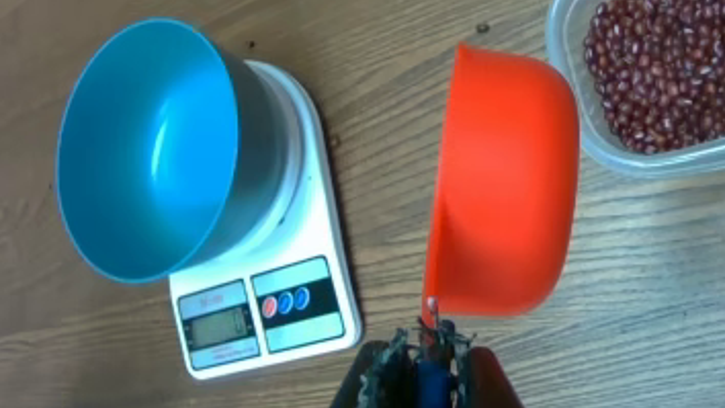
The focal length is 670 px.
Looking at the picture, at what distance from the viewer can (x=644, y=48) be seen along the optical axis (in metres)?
0.322

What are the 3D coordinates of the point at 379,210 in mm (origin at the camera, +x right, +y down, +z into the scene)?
(13, 4, 457)

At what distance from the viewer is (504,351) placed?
1.317 ft

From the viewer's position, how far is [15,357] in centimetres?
66.7

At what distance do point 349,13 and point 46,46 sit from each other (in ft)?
1.181

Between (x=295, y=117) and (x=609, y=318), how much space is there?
0.241m

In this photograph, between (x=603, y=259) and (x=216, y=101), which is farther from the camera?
(x=216, y=101)

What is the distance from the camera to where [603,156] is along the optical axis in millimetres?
302

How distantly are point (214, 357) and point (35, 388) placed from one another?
0.232 meters

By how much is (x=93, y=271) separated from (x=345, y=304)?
0.277 m

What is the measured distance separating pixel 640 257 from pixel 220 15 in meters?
0.381

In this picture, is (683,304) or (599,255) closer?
(683,304)

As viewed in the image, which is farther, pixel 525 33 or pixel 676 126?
pixel 525 33

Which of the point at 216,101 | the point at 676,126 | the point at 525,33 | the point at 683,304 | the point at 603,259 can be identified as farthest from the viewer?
the point at 216,101

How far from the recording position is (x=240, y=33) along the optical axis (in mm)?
539

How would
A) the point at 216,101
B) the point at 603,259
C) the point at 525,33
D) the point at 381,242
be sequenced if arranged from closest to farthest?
the point at 603,259, the point at 525,33, the point at 381,242, the point at 216,101

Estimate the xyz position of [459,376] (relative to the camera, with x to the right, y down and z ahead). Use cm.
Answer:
(1.2, 2.1, 8.3)

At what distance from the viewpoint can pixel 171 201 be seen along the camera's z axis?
1.662ft

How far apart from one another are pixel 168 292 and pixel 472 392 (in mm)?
514

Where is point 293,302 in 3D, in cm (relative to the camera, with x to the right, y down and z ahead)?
(-4.4, 6.5, 46.9)

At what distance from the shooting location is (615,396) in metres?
0.364

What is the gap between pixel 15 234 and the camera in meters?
0.682

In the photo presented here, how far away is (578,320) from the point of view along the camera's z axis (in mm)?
377
